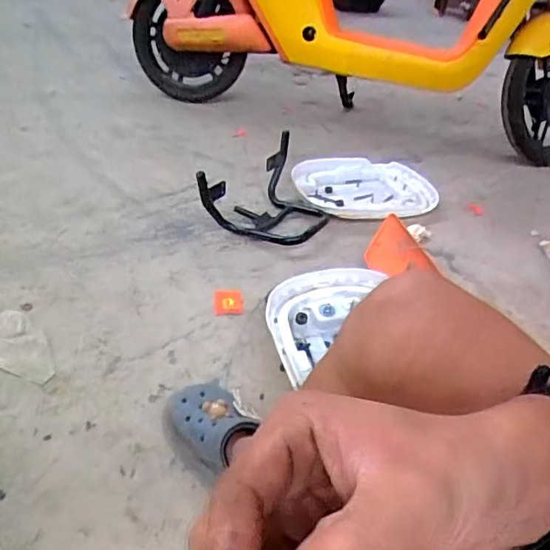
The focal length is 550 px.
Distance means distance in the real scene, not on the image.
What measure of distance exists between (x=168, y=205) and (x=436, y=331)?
103.2 centimetres

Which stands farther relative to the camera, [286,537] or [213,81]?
[213,81]

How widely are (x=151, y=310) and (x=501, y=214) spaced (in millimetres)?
920

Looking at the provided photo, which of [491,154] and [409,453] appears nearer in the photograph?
[409,453]

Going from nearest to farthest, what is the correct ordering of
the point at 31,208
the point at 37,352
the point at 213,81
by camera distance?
1. the point at 37,352
2. the point at 31,208
3. the point at 213,81

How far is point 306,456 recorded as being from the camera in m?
0.18

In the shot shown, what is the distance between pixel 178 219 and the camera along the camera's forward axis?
1.25 m

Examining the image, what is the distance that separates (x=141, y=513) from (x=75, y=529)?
77 millimetres

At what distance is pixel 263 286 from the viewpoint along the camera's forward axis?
1.05 meters

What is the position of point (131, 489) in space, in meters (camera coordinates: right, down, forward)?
(-0.182, 0.274, 0.696)

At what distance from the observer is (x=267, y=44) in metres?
1.63

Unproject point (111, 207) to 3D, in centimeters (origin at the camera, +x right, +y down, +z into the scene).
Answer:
(-37.2, -15.4, 124.3)

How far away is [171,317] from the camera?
96.9cm

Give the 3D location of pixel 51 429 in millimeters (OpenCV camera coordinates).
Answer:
(-312, 215, 762)

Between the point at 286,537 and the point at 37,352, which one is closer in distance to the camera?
the point at 286,537

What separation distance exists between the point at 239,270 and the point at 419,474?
3.067 ft

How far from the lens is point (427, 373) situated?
12.85 inches

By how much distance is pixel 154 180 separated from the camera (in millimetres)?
1353

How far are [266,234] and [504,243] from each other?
56.0 centimetres

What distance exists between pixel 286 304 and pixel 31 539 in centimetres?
48.2

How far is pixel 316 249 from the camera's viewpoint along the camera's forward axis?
1181 millimetres

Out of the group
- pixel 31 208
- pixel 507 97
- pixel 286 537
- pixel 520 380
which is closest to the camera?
pixel 286 537

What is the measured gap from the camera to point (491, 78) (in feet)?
7.95
